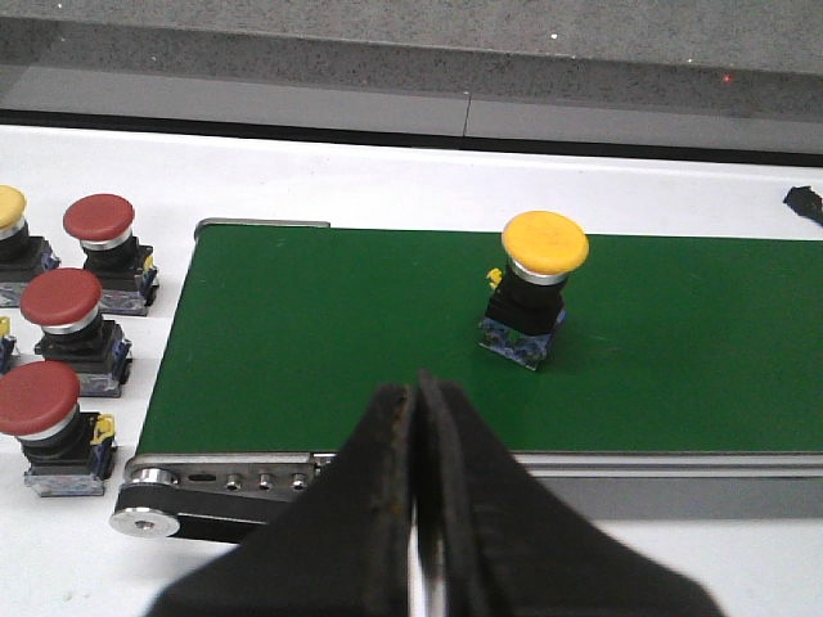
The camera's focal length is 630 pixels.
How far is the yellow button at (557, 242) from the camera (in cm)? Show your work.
True size: about 3.6 cm
Endpoints: (503, 242), (587, 242)
Size in pixels = 587 - 503 = 84 px
Depth = focal length * true size / size in pixels = 630 * 3.6 / 84 = 27.0 cm
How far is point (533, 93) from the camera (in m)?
0.526
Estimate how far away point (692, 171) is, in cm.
56.7
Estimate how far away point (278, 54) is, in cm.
49.5
